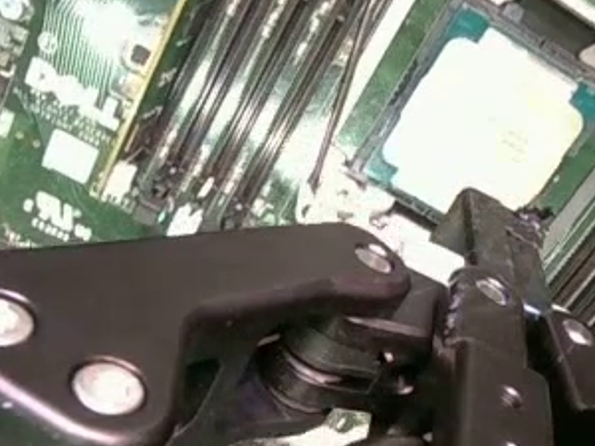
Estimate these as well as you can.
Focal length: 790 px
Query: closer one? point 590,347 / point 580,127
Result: Point 590,347.
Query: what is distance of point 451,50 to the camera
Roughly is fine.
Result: 20 cm.
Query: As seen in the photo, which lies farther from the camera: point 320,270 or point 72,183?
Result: Point 72,183.
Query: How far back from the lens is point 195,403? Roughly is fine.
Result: 10 cm.
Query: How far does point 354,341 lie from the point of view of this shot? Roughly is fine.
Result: 11 cm.
